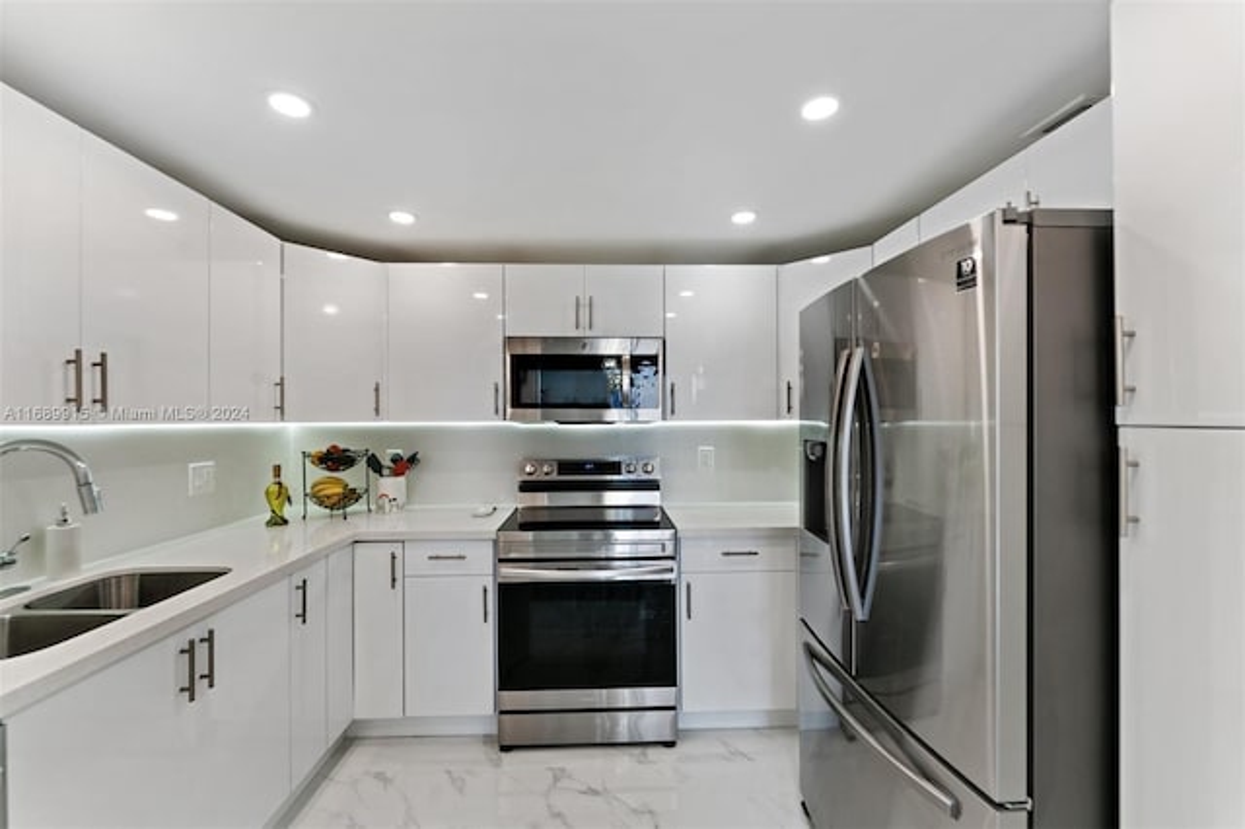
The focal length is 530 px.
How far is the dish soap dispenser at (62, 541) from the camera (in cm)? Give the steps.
Opposite edges: (62, 504), (62, 577)
Physical span ~ 21.8 cm
Apparent span = 577 - 504 = 73 px
Distance = focal length * physical span / apparent span = 530 * 21.8 / 73 = 158.3 cm
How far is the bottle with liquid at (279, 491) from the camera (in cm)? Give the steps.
Opposite edges: (276, 464), (279, 526)
Physical span ~ 28.2 cm
Apparent span = sqrt((279 - 276)**2 + (526 - 464)**2) = 62 px
Distance = focal length * physical span / apparent span = 530 * 28.2 / 62 = 241.1 cm
